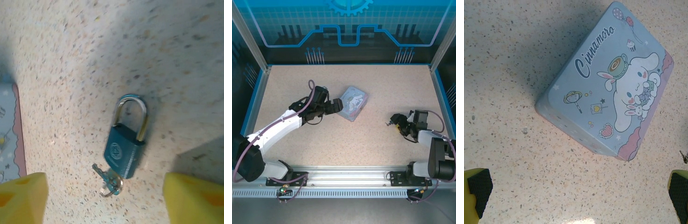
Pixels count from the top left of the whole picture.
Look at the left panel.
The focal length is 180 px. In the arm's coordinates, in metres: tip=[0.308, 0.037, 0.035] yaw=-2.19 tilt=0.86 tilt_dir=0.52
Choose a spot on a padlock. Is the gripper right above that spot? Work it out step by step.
Padlock: at (124, 145)
Where the gripper would land: (125, 172)
Error right in the image ≈ 0.000 m
Error up in the image ≈ 0.016 m
Image right, in the arm's axes = (cos(yaw), sin(yaw)) = (cos(-2.19), sin(-2.19)) = (-0.580, -0.814)
Image up, in the arm's axes = (-sin(yaw), cos(yaw)) = (0.814, -0.580)
Move = error right * image right + error up * image up = 0.000 * (-0.580, -0.814) + 0.016 * (0.814, -0.580) = (0.013, -0.009) m
Goal = tip + move = (0.308, 0.037) + (0.013, -0.009) = (0.321, 0.028) m
Length of the move = sqrt(0.013^2 + (-0.009)^2) = 0.016 m
Lined up (within 0.02 m)? 0.016 < 0.02, so yes
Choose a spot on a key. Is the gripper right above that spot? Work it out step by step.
Key: at (109, 180)
Where the gripper would land: (125, 172)
Error right in the image ≈ -0.025 m
Error up in the image ≈ -0.019 m
Image right, in the arm's axes = (cos(yaw), sin(yaw)) = (cos(-2.19), sin(-2.19)) = (-0.580, -0.814)
Image up, in the arm's axes = (-sin(yaw), cos(yaw)) = (0.814, -0.580)
Move = error right * image right + error up * image up = -0.025 * (-0.580, -0.814) + (-0.019) * (0.814, -0.580) = (-0.001, 0.031) m
Goal = tip + move = (0.308, 0.037) + (-0.001, 0.031) = (0.307, 0.068) m
Length of the move = sqrt((-0.001)^2 + 0.031^2) = 0.031 m
Lined up (within 0.02 m)? 0.031 >= 0.02, so no
